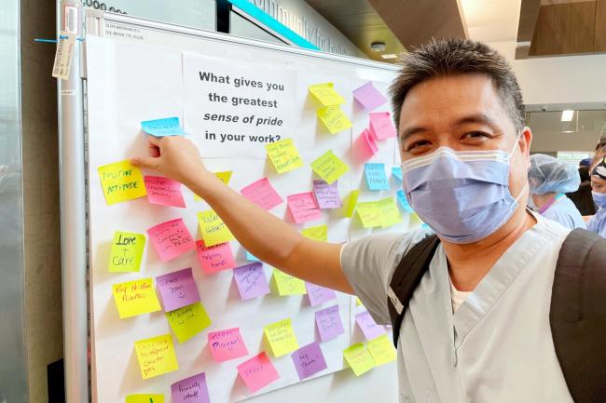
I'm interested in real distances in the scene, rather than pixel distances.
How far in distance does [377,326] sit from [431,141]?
28.8 inches

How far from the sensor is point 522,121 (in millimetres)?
861

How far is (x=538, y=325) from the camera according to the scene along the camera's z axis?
2.25 ft

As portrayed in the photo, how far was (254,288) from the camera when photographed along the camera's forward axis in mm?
1116

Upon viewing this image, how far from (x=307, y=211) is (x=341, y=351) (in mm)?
437

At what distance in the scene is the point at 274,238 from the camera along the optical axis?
1.05 metres

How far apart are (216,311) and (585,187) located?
4313mm

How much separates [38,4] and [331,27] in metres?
2.36

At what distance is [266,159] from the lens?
1123mm

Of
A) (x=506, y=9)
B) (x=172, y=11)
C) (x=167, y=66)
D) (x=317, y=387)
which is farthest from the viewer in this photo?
(x=506, y=9)

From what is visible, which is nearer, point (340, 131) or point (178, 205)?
point (178, 205)

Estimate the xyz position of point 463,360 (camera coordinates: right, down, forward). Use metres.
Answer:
(0.28, 0.28, 0.76)

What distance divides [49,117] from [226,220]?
0.52m

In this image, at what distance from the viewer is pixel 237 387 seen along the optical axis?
1.10 metres

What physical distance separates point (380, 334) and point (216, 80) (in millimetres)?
900

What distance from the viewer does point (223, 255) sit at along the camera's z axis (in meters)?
1.07

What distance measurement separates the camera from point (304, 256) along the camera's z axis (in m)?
1.07

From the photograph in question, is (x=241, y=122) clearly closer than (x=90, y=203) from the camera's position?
No

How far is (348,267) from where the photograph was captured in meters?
1.04

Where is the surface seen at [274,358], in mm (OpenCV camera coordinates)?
(-75, 416, 1153)

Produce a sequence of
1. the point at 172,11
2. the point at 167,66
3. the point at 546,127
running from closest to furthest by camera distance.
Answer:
the point at 167,66, the point at 172,11, the point at 546,127

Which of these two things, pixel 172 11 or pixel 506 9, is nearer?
pixel 172 11

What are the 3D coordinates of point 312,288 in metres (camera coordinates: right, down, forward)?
(0.03, 0.25, 1.22)
